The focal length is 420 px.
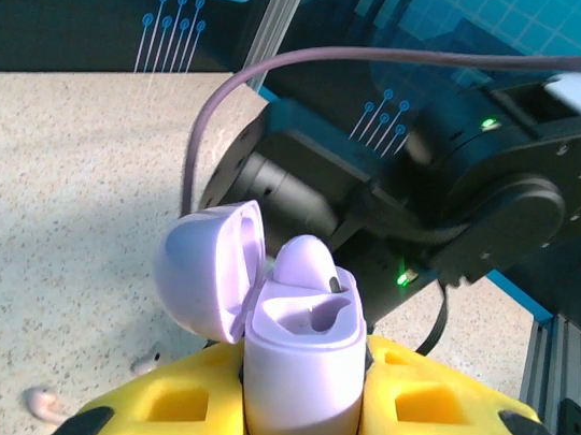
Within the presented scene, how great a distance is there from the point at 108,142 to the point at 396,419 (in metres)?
0.514

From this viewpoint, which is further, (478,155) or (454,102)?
(454,102)

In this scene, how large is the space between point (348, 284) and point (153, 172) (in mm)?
455

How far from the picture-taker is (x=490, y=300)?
623 mm

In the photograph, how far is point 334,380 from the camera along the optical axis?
2.52 inches

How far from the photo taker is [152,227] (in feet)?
1.418

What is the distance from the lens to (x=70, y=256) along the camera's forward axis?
363mm

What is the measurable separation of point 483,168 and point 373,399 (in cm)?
12.8

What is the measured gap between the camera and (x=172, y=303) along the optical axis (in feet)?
0.241

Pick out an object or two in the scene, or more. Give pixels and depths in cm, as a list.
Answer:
- purple charging case [303,365]: 6.3 cm

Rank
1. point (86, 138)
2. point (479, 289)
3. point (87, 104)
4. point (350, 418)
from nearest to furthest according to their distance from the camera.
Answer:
point (350, 418) → point (86, 138) → point (87, 104) → point (479, 289)

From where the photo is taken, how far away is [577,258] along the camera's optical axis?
2.139 ft

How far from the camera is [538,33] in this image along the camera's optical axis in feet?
1.989

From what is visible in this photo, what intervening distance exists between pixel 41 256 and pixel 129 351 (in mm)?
114

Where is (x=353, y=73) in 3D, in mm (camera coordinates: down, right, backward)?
(-272, 119, -781)

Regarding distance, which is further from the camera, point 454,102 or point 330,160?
point 454,102

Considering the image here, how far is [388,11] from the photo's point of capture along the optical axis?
0.714 m

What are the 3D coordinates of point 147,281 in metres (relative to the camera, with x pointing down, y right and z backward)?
(0.058, -0.128, -0.378)
